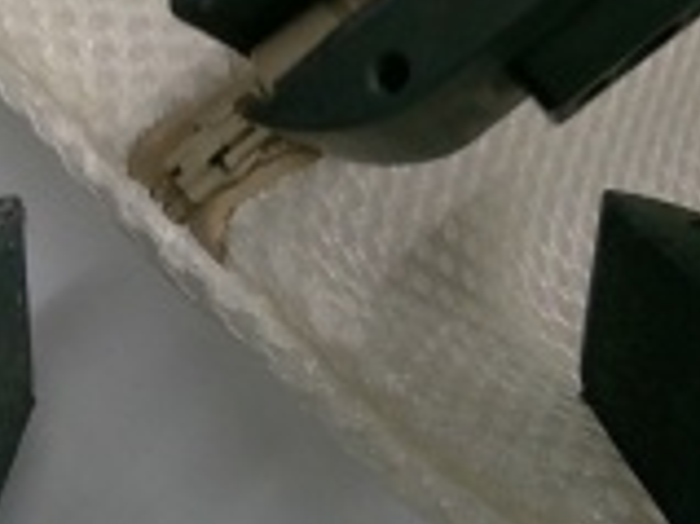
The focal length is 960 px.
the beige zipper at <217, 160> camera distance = 92 millimeters.
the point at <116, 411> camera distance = 120 millimeters.
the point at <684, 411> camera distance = 83 millimeters.
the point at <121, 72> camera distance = 105 millimeters.
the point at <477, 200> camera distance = 128 millimeters.
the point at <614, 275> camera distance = 94 millimeters.
